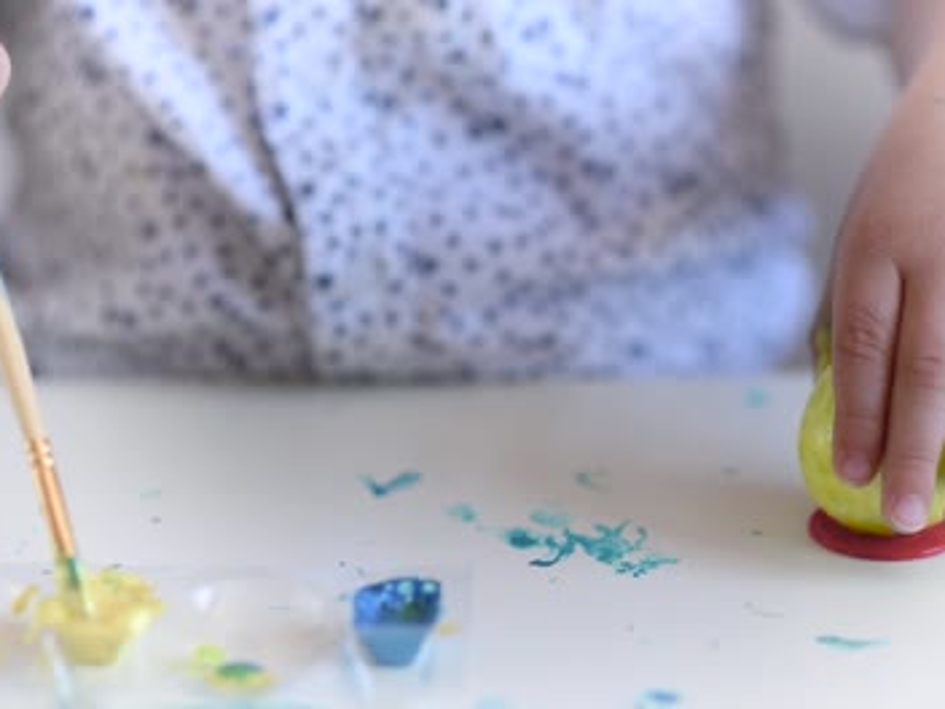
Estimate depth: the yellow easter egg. 0.545 m
